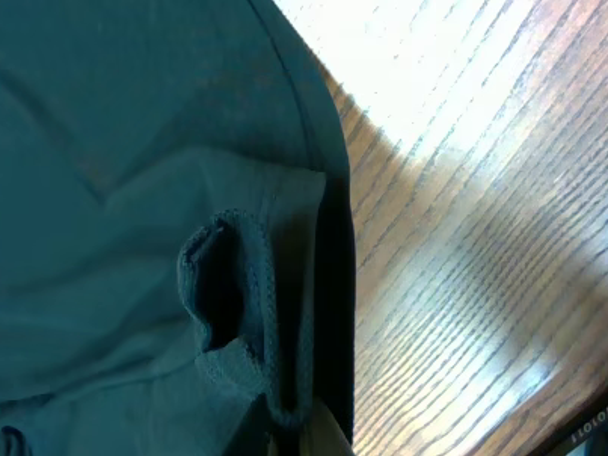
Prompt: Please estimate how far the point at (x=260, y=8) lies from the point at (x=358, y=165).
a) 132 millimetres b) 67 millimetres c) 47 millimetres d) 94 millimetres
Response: d

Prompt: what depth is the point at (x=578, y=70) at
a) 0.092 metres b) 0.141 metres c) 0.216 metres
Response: c

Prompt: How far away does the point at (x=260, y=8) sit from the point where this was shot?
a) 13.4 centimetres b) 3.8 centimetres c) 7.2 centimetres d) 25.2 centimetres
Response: d

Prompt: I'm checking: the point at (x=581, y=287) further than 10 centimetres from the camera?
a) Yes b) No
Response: a

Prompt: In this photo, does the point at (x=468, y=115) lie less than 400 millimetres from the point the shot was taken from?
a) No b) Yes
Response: b

